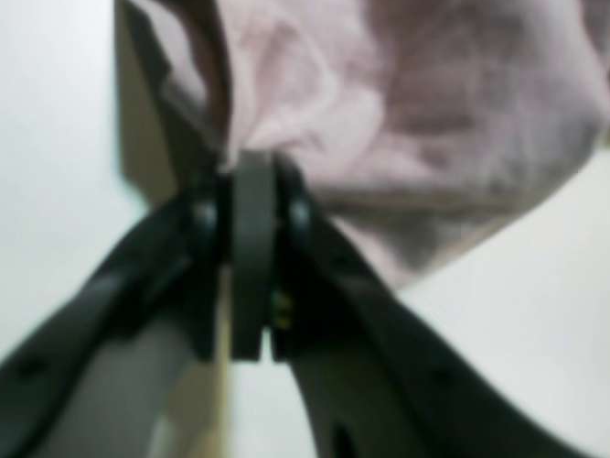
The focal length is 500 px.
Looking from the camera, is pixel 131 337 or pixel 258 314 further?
pixel 258 314

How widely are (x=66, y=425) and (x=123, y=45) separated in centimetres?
10.4

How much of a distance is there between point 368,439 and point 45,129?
0.339 ft

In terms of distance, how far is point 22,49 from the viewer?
116 millimetres

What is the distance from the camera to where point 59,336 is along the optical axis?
0.214 feet

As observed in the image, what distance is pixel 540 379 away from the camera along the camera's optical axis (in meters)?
0.197

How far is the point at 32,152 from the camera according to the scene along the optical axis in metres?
0.117

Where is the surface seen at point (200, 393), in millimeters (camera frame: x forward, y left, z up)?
(136, 29, -45)

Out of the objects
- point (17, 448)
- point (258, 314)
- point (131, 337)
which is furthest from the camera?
point (258, 314)

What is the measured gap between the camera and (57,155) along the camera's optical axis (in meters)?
0.120

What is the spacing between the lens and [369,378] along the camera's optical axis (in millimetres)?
72

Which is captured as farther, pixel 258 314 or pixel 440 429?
pixel 258 314

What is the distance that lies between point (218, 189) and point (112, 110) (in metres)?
0.045

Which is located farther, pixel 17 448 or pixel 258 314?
pixel 258 314

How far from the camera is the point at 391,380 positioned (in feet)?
0.216

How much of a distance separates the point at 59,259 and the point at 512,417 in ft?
0.341

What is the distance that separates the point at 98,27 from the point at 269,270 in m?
0.081

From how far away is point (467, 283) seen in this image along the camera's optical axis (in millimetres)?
183

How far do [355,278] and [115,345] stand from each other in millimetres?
40

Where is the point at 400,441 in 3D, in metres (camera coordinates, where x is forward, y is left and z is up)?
(0.064, -0.011, -0.026)

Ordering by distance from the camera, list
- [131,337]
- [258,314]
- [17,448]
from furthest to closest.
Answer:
[258,314], [131,337], [17,448]

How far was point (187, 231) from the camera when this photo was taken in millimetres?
93

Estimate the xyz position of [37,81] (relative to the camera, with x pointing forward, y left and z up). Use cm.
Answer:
(11.8, 6.8, 3.8)
